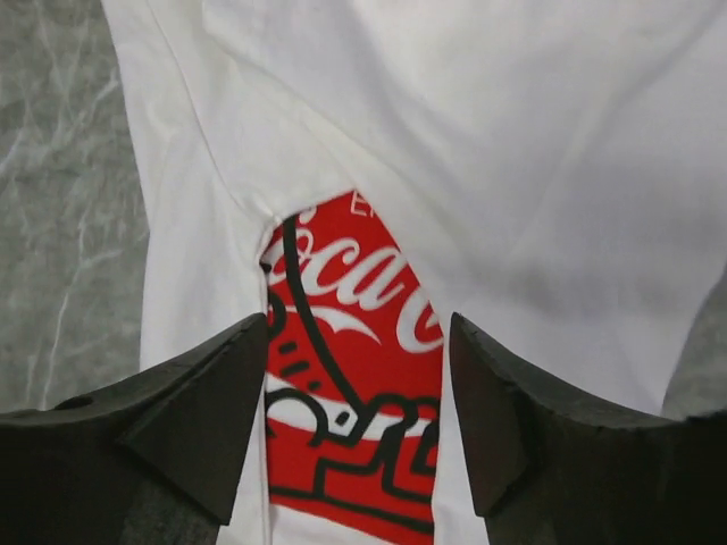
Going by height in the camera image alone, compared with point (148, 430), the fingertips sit higher.
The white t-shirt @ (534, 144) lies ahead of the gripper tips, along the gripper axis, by 100 millimetres.
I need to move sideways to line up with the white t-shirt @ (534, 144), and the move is 81 millimetres to the right.
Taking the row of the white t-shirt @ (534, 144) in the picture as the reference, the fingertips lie below it.
